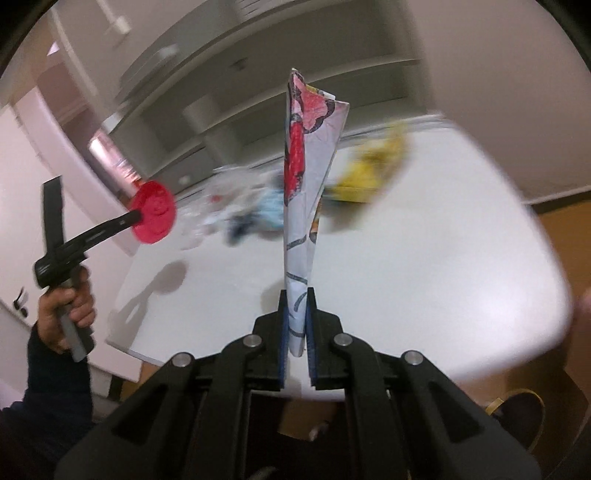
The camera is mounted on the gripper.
<question>What's the distance from my viewpoint to the surface at (x=475, y=251)? A rough figure will do. Spell it out.</question>
<answer>One hundred seventy-four millimetres</answer>
<question>From where this photo was taken, how far away is the surface at (x=187, y=153)? A rough figure will do. Spell it out.</question>
<answer>Four hundred seventy-seven millimetres</answer>
<question>What is the direct line distance between the surface at (x=157, y=399) and the surface at (x=475, y=251)? A rough figure will do. Spell it out.</question>
<answer>Two hundred fifty-seven millimetres</answer>
<question>What's the camera's distance to the surface at (x=399, y=68)? A rough figure will do. Spell it out.</question>
<answer>Three hundred eighty millimetres</answer>
<question>From where this photo was taken, how far away is the surface at (x=157, y=399)? A rough figure will do. Spell it out.</question>
<answer>Forty-six millimetres</answer>
